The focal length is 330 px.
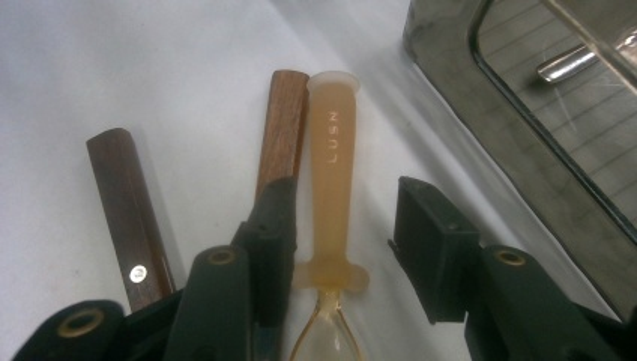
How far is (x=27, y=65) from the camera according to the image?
0.16 m

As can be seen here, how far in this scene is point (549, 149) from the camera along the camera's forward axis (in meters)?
0.10

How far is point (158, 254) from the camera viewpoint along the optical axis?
4.63 inches

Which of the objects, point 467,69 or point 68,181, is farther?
point 68,181

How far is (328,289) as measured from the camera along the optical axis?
11.0 cm

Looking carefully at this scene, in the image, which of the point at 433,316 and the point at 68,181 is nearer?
the point at 433,316

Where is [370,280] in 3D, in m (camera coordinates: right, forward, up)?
(0.019, 0.118, -0.036)

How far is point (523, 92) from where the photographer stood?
0.13 m

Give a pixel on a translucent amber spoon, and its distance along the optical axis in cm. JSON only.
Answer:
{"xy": [331, 181], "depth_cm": 11.9}

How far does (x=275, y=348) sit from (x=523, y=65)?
0.15 m

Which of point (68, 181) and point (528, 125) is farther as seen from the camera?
point (68, 181)

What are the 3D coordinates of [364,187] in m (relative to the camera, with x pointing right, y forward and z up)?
(0.018, 0.128, -0.002)

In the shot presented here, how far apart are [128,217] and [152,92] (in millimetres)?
60

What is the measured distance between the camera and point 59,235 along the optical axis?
13.0cm

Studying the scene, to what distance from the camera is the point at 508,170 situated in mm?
120

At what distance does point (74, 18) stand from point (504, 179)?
21.4 cm

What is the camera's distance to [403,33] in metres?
0.15

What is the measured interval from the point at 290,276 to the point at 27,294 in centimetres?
11.4
